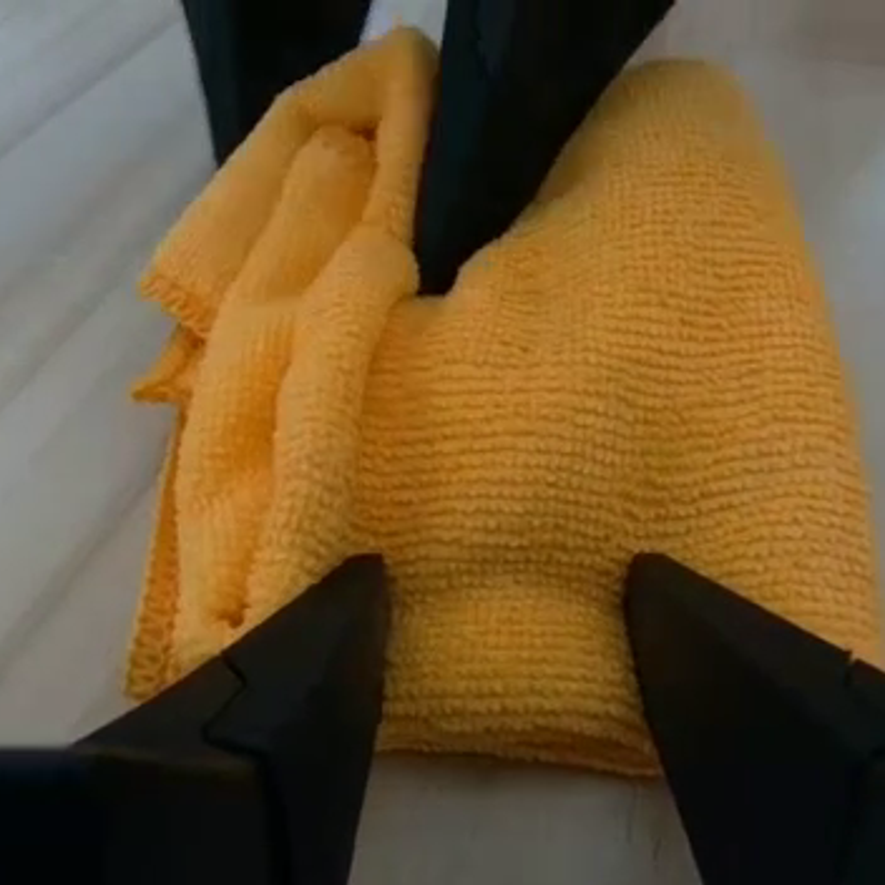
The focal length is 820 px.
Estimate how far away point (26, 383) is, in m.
0.143
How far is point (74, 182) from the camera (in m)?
0.178
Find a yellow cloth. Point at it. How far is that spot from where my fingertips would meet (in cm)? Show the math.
Where the fingertips would meet: pixel (524, 602), depth ≈ 11.0 cm
Yellow cloth: pixel (561, 418), depth ≈ 10.5 cm
Forward = object depth − fingertip depth = 10.5 − 11.0 = -0.5 cm
Right of the fingertips ≈ 0.4 cm
Down from the fingertips ≈ -2.4 cm
Total distance = √(forward² + right² + down²) = √((-0.5)² + 0.4² + (-2.4)²) = 2.5 cm
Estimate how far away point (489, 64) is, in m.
0.109
